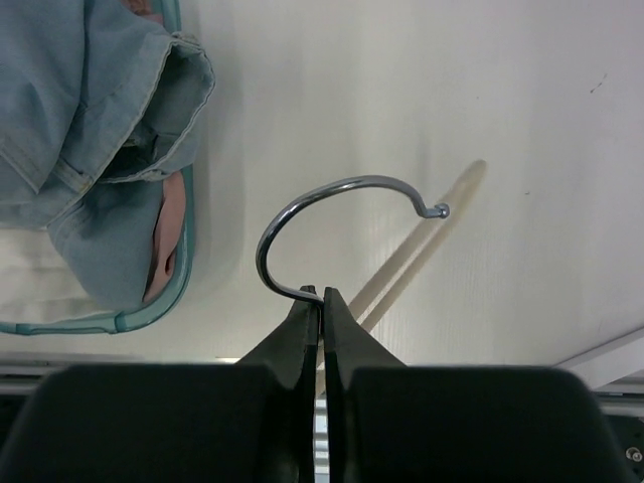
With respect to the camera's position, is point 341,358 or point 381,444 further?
point 341,358

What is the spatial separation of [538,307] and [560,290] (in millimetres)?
30

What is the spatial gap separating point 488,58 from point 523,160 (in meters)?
0.113

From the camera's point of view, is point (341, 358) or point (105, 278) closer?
point (341, 358)

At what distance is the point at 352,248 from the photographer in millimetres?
433

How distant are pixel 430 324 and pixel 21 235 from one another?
399mm

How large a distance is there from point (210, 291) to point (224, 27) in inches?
11.51

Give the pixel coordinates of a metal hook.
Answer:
[332, 192]

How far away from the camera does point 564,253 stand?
41.9 centimetres

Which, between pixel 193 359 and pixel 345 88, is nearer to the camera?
pixel 345 88

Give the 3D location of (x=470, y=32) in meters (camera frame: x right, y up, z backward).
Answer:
(0.152, 0.224, -0.411)

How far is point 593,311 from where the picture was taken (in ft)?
1.379

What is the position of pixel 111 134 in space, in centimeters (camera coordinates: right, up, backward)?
(-15.8, 8.2, -28.6)

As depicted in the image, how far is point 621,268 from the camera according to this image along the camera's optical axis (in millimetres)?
416

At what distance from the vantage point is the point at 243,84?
43.1 centimetres

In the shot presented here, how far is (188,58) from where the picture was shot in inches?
11.76

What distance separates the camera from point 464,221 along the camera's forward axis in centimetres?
42.4

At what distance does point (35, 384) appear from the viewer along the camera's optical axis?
0.474 metres
